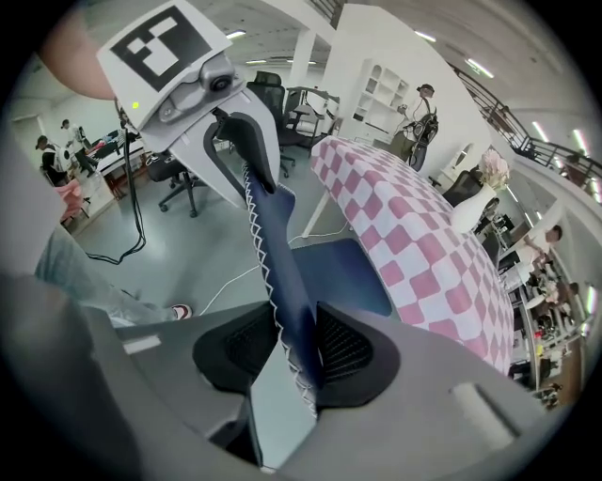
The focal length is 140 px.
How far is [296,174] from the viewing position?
5.814ft

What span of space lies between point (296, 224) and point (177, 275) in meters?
0.983

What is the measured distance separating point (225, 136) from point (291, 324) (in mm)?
201

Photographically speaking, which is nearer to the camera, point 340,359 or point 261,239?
point 340,359

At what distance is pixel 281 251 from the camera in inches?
4.48

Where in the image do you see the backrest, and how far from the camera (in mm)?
[274, 245], 112 mm

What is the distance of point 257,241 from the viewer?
0.364ft

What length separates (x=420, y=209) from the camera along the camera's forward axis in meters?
0.358

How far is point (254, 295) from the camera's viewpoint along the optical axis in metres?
0.806

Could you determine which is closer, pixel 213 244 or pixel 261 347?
pixel 261 347

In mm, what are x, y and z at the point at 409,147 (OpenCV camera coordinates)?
(1672, -1350, 1621)

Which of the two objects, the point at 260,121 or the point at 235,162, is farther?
the point at 235,162

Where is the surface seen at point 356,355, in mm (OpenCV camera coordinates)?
(26, 55, 51)

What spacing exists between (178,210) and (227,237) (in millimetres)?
602

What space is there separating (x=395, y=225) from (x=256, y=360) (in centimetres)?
43.2

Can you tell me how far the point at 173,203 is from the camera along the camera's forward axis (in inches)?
42.69

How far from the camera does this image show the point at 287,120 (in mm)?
1783

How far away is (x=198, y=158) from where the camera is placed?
9.9 cm
